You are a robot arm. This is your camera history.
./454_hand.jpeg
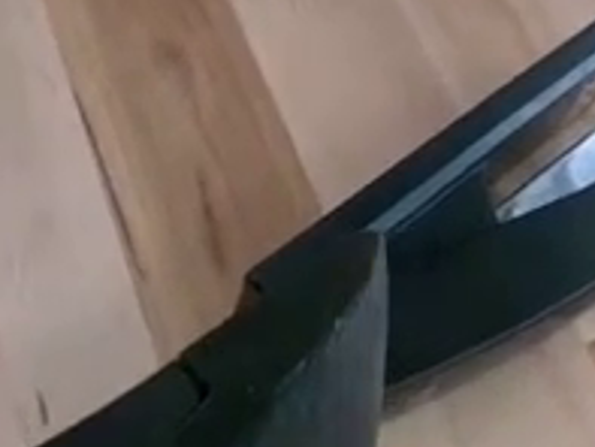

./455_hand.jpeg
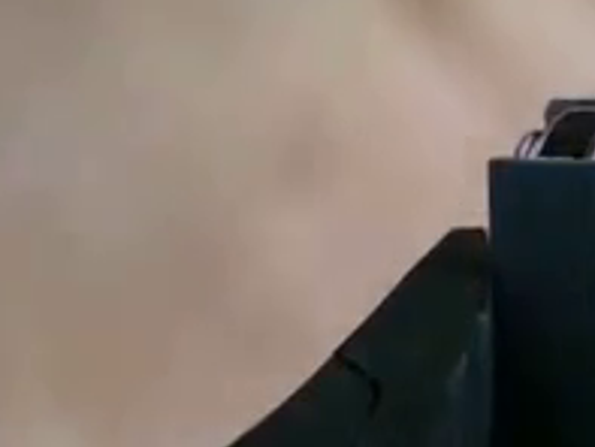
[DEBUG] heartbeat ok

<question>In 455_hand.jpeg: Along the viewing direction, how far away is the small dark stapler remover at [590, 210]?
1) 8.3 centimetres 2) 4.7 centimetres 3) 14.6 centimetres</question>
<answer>1</answer>
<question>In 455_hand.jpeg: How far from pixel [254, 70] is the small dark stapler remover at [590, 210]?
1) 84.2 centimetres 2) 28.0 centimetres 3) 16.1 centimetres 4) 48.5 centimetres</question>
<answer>2</answer>
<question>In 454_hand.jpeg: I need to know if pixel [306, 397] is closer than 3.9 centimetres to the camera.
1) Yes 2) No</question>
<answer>2</answer>
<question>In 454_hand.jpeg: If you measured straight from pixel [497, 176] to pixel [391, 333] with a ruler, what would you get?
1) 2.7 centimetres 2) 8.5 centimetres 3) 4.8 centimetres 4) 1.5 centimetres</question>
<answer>3</answer>
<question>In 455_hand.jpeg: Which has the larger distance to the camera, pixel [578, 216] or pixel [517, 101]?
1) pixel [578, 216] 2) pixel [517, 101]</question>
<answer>2</answer>
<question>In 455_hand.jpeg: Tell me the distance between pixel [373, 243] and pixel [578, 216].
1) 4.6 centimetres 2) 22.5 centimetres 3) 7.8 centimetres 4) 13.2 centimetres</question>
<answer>2</answer>
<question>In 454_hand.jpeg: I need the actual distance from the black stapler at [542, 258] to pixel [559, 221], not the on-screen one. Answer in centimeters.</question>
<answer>1.0 centimetres</answer>
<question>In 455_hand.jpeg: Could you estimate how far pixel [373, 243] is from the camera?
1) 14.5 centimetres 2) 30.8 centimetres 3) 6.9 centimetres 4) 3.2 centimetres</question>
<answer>2</answer>
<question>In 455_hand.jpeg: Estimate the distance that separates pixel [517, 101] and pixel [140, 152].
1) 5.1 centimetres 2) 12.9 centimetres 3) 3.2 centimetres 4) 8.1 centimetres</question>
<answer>2</answer>
